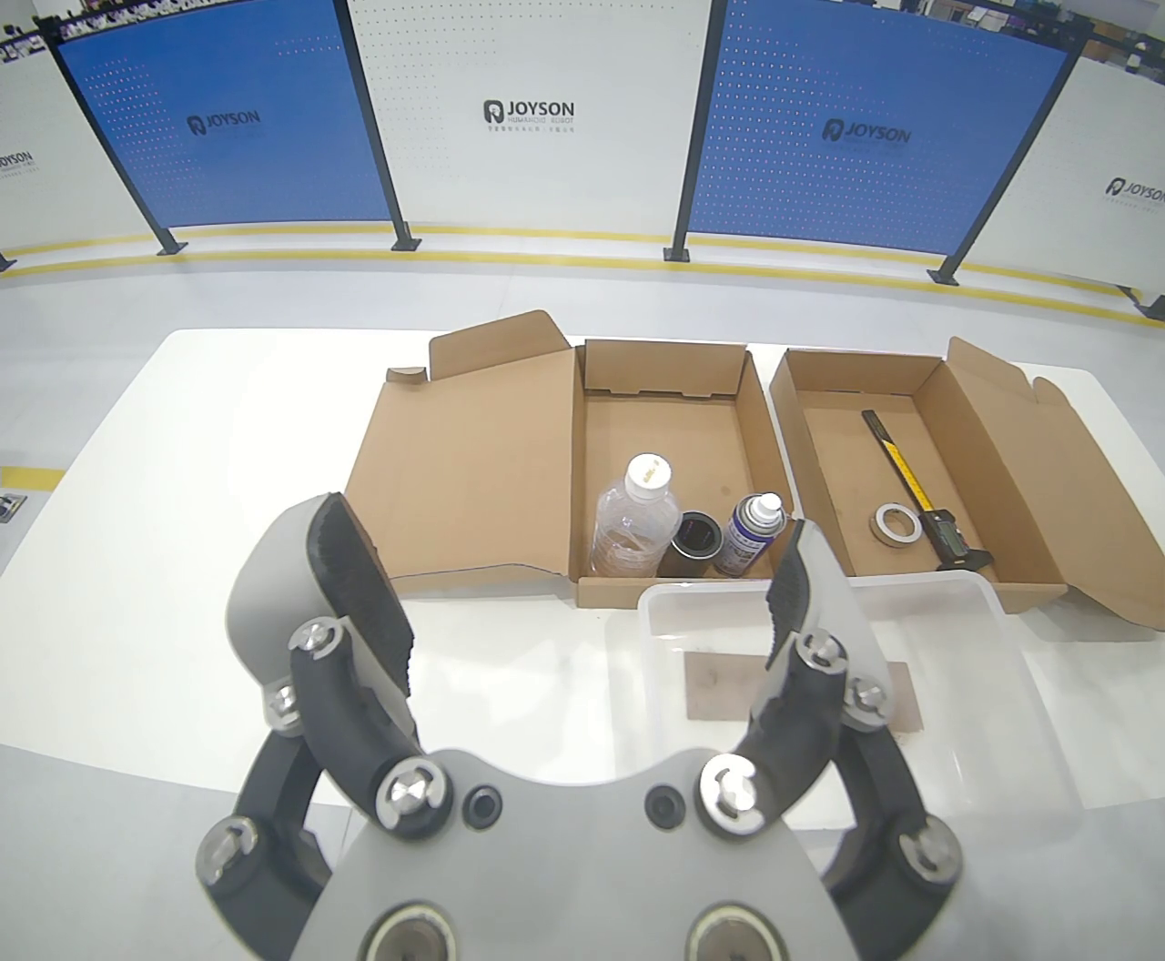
1. For the spray can at (758, 519), is its width over 0.093 metres? True or false?
false
2. What's the distance to the spray can at (758, 519) from the camera position?
In camera coordinates, the spray can at (758, 519) has a depth of 0.369 metres.
